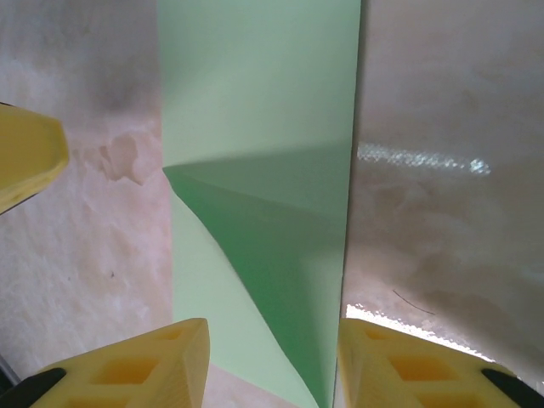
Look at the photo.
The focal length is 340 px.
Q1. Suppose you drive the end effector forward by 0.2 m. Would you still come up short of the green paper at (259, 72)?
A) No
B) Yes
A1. A

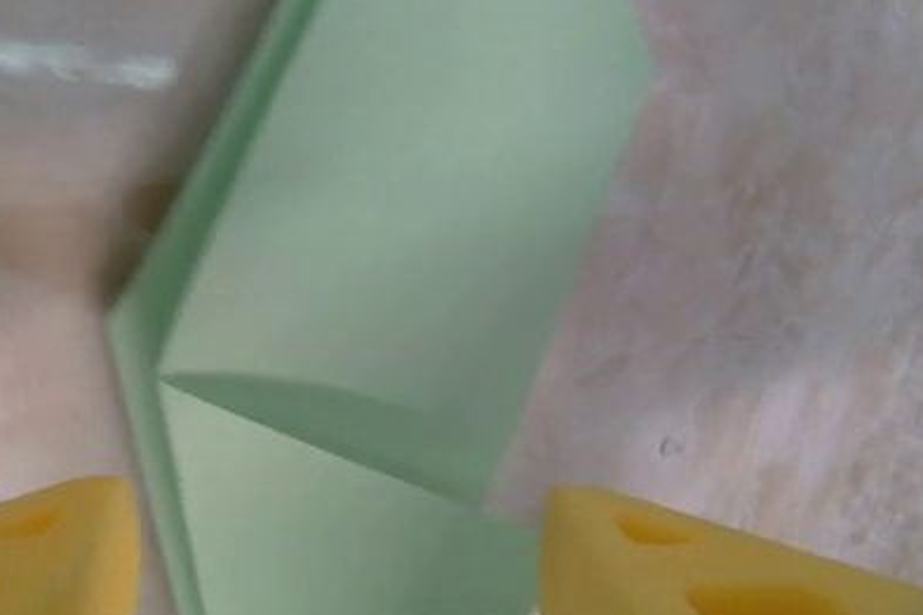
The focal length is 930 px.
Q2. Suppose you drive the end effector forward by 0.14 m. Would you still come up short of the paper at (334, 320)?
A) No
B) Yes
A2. A

